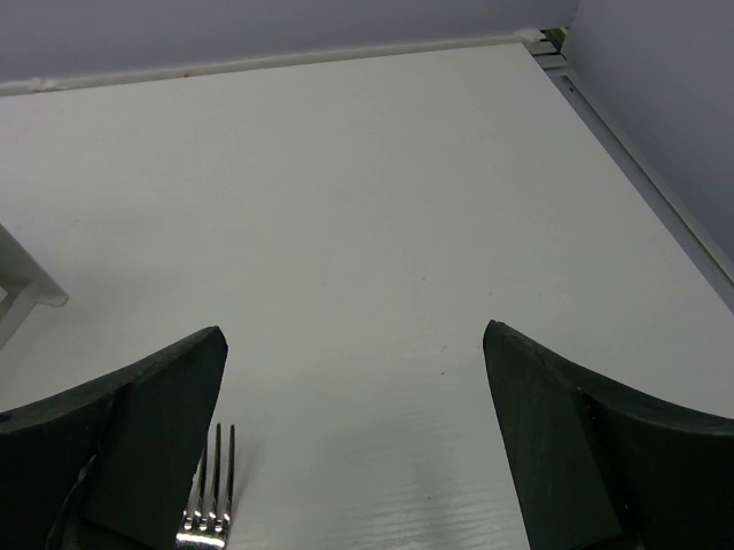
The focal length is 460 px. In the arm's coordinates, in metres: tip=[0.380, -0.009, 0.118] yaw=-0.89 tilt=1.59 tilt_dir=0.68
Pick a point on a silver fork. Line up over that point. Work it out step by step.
Silver fork: pixel (204, 524)
Spot straight below the gripper: (365, 447)
Error right in the picture ≈ -0.073 m
Error up in the picture ≈ -0.035 m
Picture right, in the arm's axes = (cos(yaw), sin(yaw)) = (cos(-0.89), sin(-0.89)) = (0.629, -0.777)
Picture up, in the arm's axes = (-sin(yaw), cos(yaw)) = (0.777, 0.629)
Move = error right × picture right + error up × picture up = -0.073 × (0.629, -0.777) + (-0.035) × (0.777, 0.629) = (-0.073, 0.035) m
New position = tip + move = (0.380, -0.009) + (-0.073, 0.035) = (0.307, 0.026) m
Length of the move = √((-0.073)² + 0.035²) = 0.081 m
Lined up before the move (within 0.02 m)? 0.081 ≥ 0.02, so no
